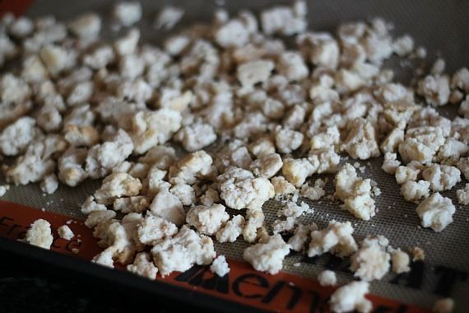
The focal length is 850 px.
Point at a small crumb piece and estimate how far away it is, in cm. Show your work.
Position in the image: (333, 240)
Opposite edges: (309, 245), (352, 236)
Size in pixels = sqrt((352 - 309)**2 + (245 - 236)**2) = 44 px
Real size ~ 2.1 cm
Distance = focal length * real size / size in pixels = 850 * 2.1 / 44 = 40.6 cm
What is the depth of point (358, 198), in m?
0.42
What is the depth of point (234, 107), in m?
0.50
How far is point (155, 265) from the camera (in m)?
0.41
